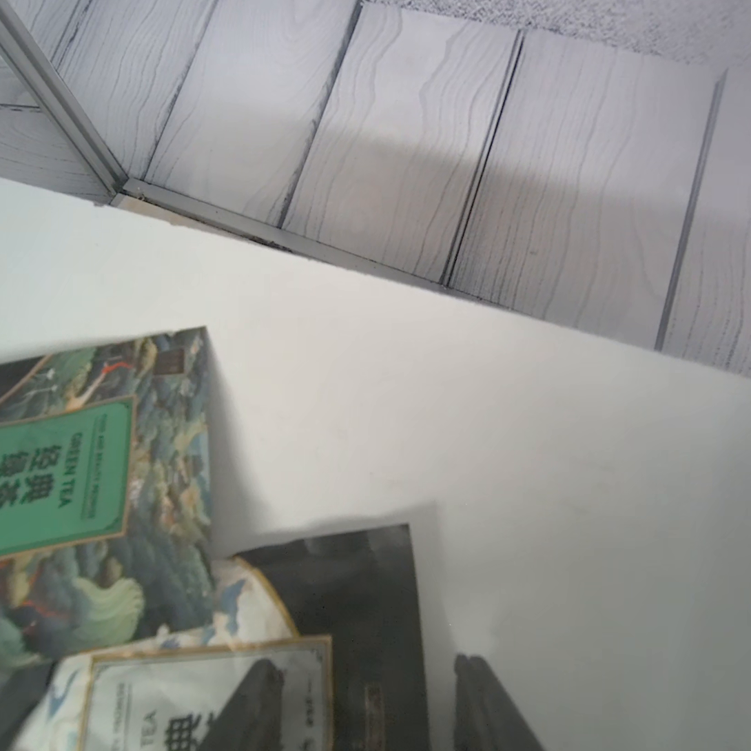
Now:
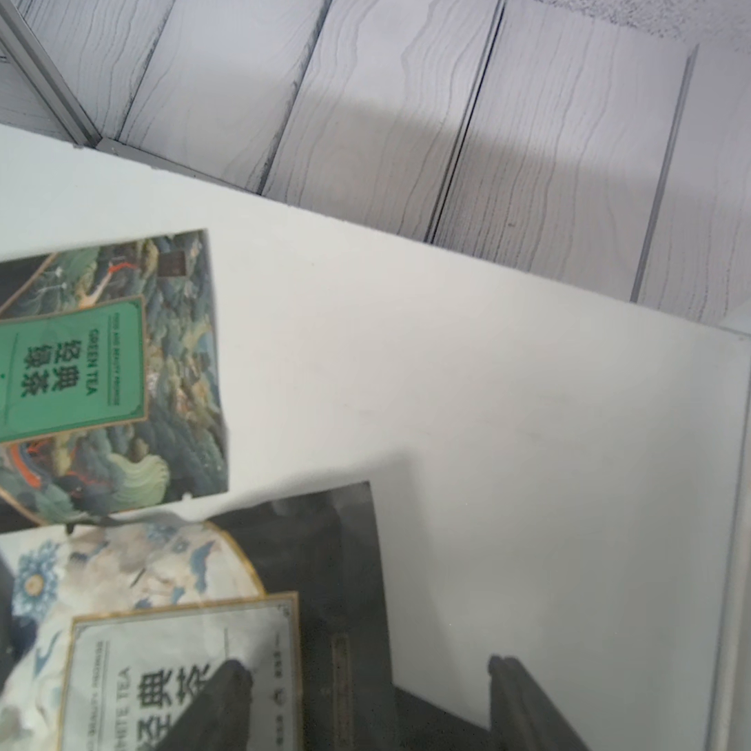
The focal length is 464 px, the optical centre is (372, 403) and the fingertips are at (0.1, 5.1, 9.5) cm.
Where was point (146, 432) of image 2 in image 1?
[121, 550]
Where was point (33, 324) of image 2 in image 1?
[13, 429]
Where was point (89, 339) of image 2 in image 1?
[71, 443]
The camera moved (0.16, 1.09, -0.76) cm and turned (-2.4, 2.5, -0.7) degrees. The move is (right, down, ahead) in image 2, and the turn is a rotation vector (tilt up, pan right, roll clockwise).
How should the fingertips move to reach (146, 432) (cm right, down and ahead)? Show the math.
Same point in image 1: (121, 550)
Lens distortion: small, but non-square pixels can throw off triangulation
Depth by eye ≈ 12.2 cm
Right of the camera = (x − centre x) × depth / focal length = (146 − 372) × 12.2 / 464 = -5.9 cm
Down from the camera = (y − centre y) × depth / focal length = (432 − 403) × 12.2 / 464 = 0.8 cm
From the fingertips = (right, down, depth) − fingertips = (-5.9, 0.8, 12.2) − (0.1, 5.1, 9.5) = (-6.0, -4.3, 2.7) cm
Would closing now pinch that exact spot? no
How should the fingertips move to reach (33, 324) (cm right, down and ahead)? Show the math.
Same point in image 1: (13, 429)
Lens distortion: small, but non-square pixels can throw off triangulation
Depth by eye ≈ 13.3 cm
Right of the camera ≈ -9.7 cm
Down from the camera ≈ -2.1 cm
From the fingertips = (right, down, depth) − fingertips = (-9.7, -2.1, 13.3) − (0.1, 5.1, 9.5) = (-9.8, -7.2, 3.8) cm
Would closing now pinch that exact spot? no
